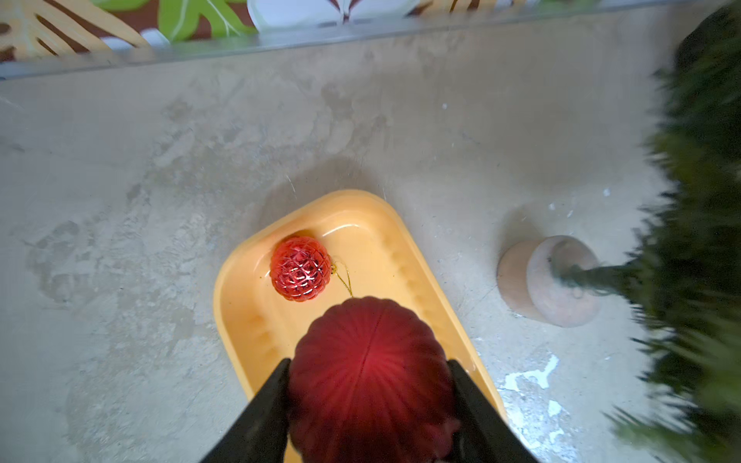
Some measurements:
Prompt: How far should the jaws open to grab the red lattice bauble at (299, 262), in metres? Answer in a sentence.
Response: The true width of the red lattice bauble at (299, 262) is 0.052 metres.

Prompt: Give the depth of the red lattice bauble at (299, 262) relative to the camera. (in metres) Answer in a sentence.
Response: The range from the camera to the red lattice bauble at (299, 262) is 0.223 metres.

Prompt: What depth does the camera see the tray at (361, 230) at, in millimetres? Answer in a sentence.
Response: Along the camera's viewing axis, the tray at (361, 230) is 277 millimetres out.

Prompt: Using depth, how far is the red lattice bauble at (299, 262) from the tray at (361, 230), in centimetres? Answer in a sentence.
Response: The distance separating the red lattice bauble at (299, 262) and the tray at (361, 230) is roughly 7.9 centimetres.

